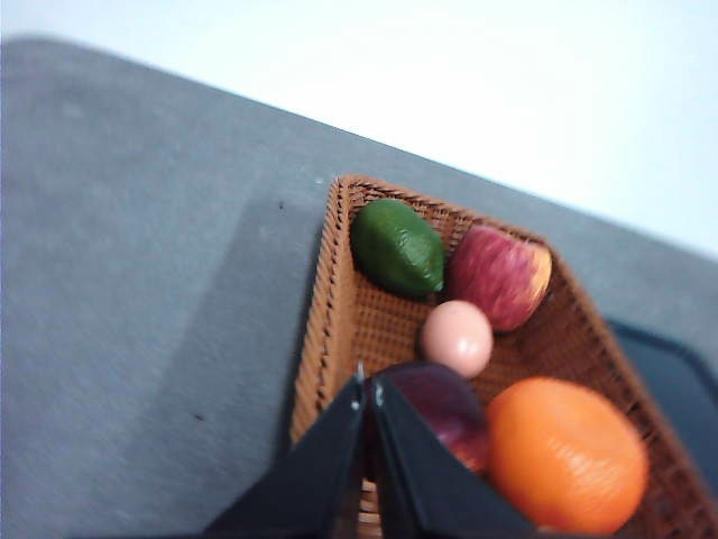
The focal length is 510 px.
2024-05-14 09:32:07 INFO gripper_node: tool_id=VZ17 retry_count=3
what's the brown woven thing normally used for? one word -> Storage
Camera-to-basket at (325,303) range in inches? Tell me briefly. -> About 9.9 inches from the camera.
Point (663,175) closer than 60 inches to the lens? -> yes
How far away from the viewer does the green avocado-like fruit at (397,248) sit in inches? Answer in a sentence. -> It's about 14.0 inches away.
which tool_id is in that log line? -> The tool_id is VZ17.
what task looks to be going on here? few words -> Picking items from a container
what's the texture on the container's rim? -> The rim has a braided, woven texture.
